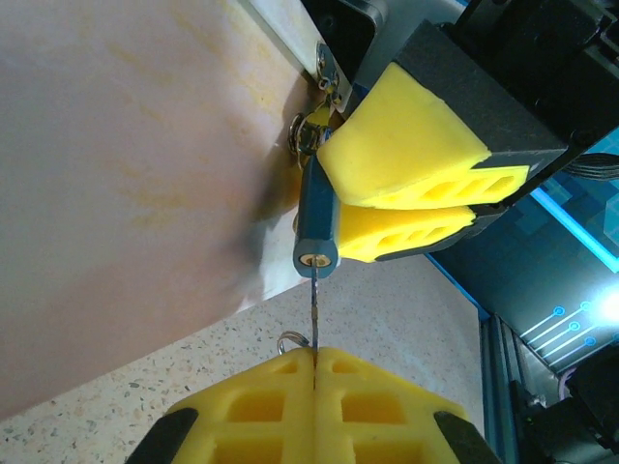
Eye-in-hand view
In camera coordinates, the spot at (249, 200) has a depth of 10cm.
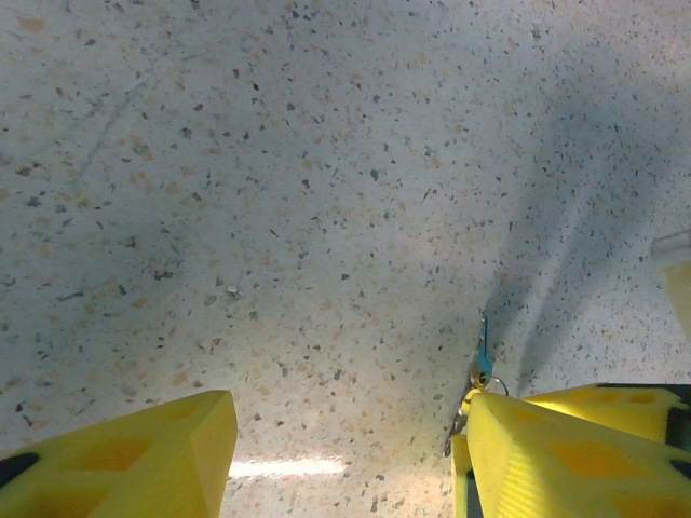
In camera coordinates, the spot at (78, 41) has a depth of 12cm.
